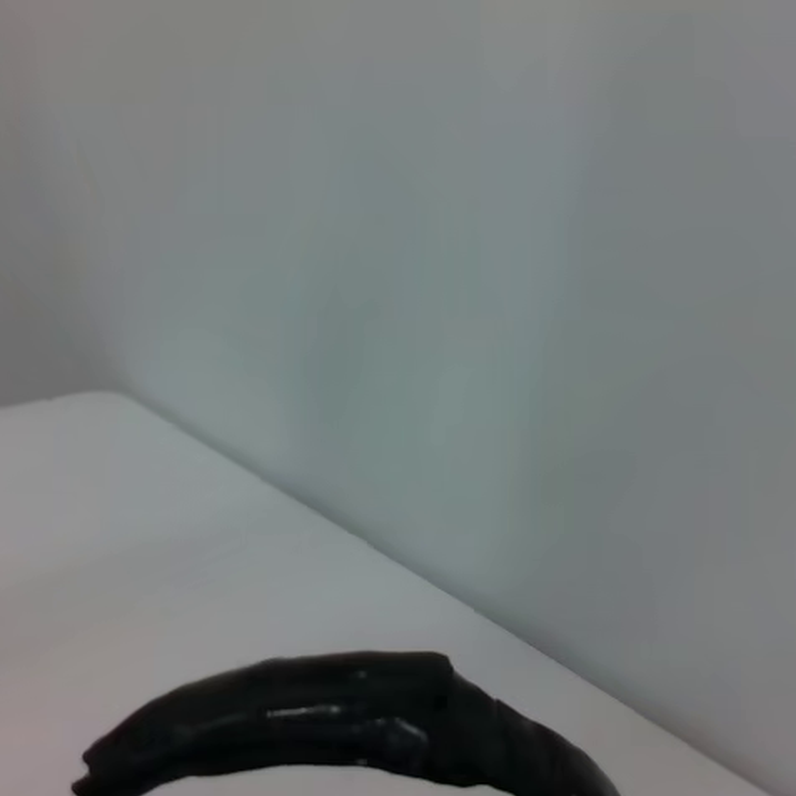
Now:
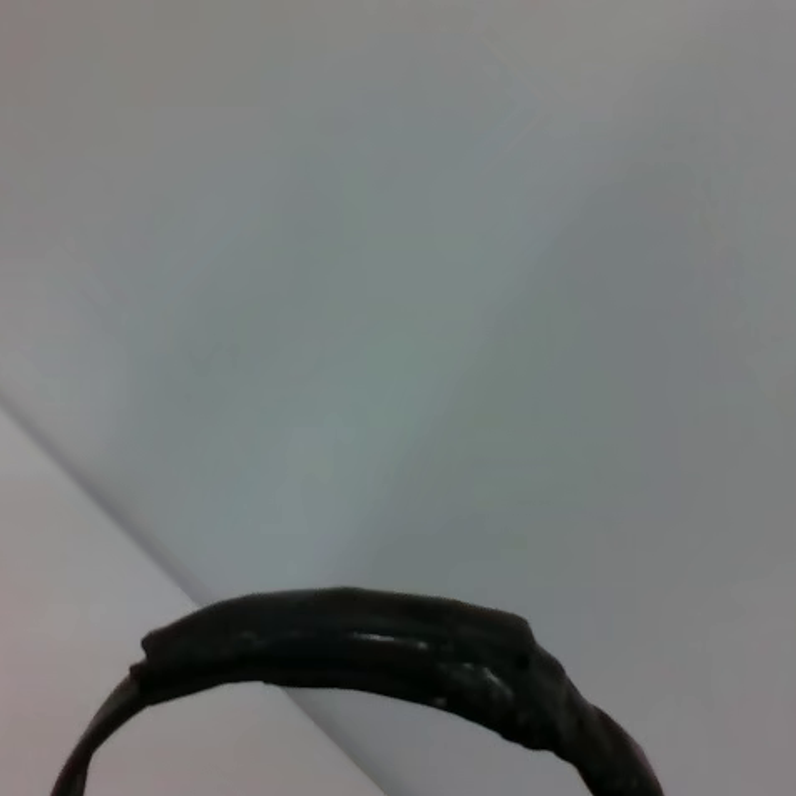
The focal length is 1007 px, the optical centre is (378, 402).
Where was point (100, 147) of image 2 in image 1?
[208, 174]
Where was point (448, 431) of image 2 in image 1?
[576, 340]
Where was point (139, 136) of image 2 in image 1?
[233, 151]
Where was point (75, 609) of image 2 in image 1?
[301, 597]
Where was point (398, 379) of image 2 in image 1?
[516, 303]
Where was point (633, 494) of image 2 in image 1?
[773, 350]
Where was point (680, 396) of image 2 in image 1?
[789, 233]
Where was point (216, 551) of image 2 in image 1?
[415, 510]
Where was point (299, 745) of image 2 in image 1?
[532, 673]
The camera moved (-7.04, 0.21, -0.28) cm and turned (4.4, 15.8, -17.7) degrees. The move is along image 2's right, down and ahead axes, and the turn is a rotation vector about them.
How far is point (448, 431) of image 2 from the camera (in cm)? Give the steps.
Same point in image 1: (576, 340)
Lens distortion: small
Without the rotation = (576, 340) rotated by (-4.4, -15.8, 17.7) degrees = (297, 437)
Shift in x = 297 − 448 = -151 px
Pixels from centre = 297 − 378 = -81 px
Depth = (focal length × move right − pixels from centre × move ahead) / shift = (1007 × (-7.04) − (-81) × (-0.28)) / (-151) = (-7089.28 − 22.68) / (-151) = -7111.96 / (-151) = 47.1 cm
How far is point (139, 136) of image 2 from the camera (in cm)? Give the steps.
Same point in image 1: (233, 151)
Lens distortion: small
Without the rotation = (233, 151) rotated by (-4.4, -15.8, 17.7) degrees = (19, 139)
Shift in x = 19 − 139 = -120 px
Pixels from centre = 19 − 378 = -359 px
Depth = (focal length × move right − pixels from centre × move ahead) / shift = (1007 × (-7.04) − (-359) × (-0.28)) / (-120) = (-7089.28 − 100.52) / (-120) = -7189.8 / (-120) = 59.9 cm
